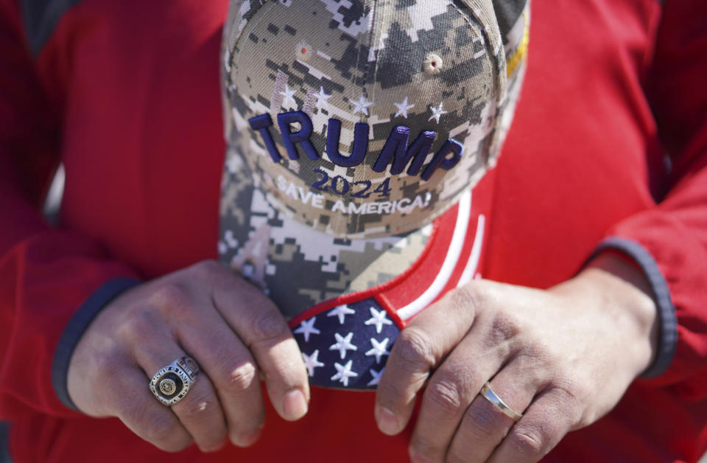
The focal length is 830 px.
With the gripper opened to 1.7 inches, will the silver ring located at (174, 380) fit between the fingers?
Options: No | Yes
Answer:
Yes
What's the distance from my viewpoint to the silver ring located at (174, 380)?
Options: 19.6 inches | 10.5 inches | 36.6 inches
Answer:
19.6 inches
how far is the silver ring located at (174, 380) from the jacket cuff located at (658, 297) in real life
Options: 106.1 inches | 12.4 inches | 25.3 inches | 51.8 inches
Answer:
12.4 inches
